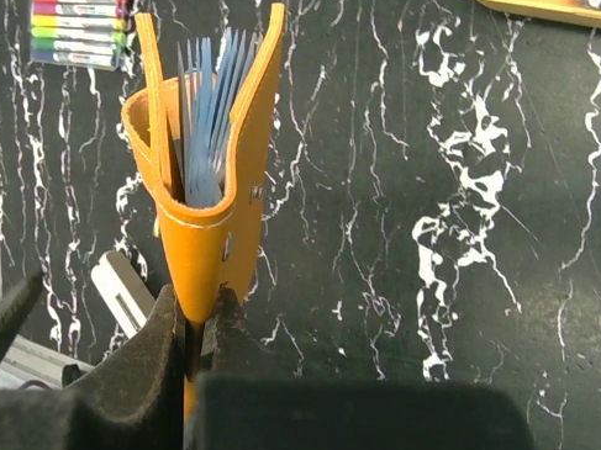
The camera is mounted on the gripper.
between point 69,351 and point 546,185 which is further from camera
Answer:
point 69,351
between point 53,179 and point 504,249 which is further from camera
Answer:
point 53,179
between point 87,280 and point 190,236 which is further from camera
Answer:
point 87,280
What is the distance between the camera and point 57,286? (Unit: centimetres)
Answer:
63.2
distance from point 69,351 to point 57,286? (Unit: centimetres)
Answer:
8.4
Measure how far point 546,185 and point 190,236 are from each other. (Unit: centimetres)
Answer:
31.5
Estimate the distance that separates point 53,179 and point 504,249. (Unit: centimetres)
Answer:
49.2
